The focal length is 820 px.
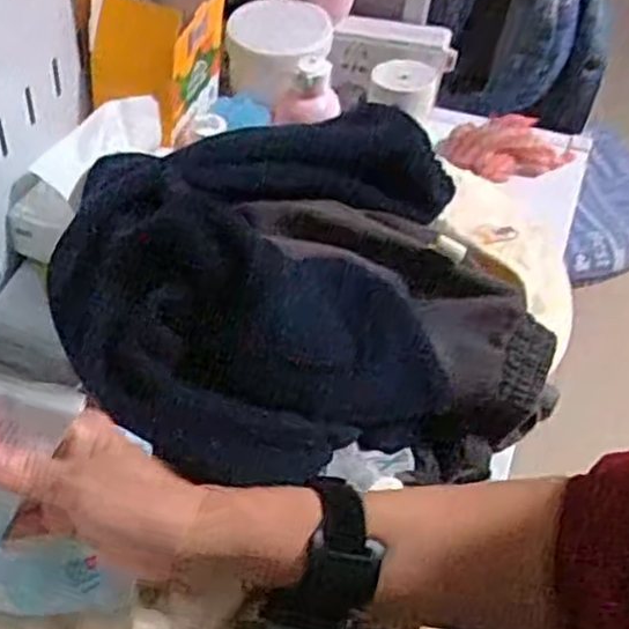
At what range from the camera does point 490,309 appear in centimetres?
55.7

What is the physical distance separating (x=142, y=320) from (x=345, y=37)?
0.466m

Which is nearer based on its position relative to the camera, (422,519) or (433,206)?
(422,519)

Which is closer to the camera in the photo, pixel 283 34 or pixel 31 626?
pixel 31 626

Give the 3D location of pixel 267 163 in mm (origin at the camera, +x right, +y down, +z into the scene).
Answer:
(-33, -95, 557)

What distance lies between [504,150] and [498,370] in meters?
0.341

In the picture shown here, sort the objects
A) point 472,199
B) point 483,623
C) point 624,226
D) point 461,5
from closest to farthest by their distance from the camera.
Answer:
point 483,623
point 472,199
point 461,5
point 624,226

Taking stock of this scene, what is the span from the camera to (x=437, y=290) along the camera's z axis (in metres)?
0.550

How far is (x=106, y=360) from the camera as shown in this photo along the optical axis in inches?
17.63

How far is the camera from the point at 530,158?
2.750ft

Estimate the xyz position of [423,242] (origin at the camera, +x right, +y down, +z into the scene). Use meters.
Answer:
(0.066, -0.043, 0.555)

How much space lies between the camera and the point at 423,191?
2.079ft

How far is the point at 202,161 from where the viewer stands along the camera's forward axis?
1.735 feet

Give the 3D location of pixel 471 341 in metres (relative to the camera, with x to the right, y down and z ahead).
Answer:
(0.095, 0.020, 0.540)

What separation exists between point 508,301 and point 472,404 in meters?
0.072

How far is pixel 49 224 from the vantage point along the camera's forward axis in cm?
59.7

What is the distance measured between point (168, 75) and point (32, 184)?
13.5 cm

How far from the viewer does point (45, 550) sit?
15.97 inches

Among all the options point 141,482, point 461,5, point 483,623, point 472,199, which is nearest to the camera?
point 141,482

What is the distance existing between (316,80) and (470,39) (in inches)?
15.83

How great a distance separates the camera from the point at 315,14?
817 millimetres

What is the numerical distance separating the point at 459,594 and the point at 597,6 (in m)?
0.822

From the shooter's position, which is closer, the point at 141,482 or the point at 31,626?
the point at 141,482
